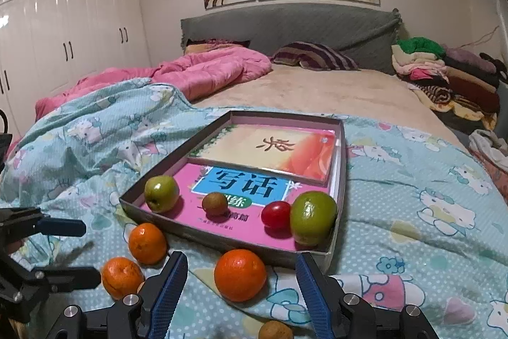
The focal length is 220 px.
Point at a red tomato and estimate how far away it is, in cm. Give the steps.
Position in the image: (276, 213)
Opposite edges: (274, 229), (276, 201)
Span in the image = sqrt((276 - 274)^2 + (229 - 201)^2) = 28 px
True span ≈ 2.5 cm
Distance = focal length * true span / span in the image = 220 * 2.5 / 28 = 19.6 cm
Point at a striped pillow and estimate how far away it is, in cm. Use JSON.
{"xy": [314, 56], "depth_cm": 116.7}
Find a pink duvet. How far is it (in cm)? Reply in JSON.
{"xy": [197, 74], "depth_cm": 68.6}
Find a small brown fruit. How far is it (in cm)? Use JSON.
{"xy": [274, 337], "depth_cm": 12.2}
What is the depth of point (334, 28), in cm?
133.6
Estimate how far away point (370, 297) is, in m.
0.12
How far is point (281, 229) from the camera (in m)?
0.21
